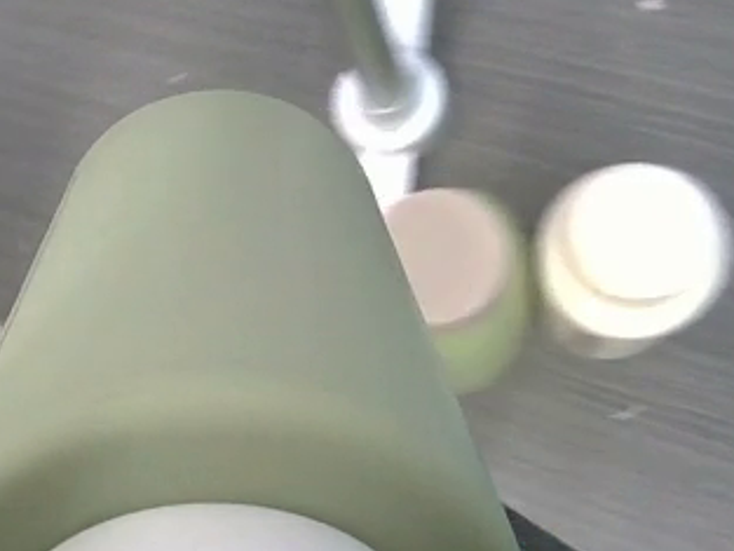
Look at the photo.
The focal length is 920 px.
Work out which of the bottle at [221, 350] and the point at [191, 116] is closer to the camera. bottle at [221, 350]
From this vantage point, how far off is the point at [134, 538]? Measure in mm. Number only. 82
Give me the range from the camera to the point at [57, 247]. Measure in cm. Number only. 14.1
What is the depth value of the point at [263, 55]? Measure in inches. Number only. 21.5
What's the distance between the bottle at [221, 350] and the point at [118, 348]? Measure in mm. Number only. 11
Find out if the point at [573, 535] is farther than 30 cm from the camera yep
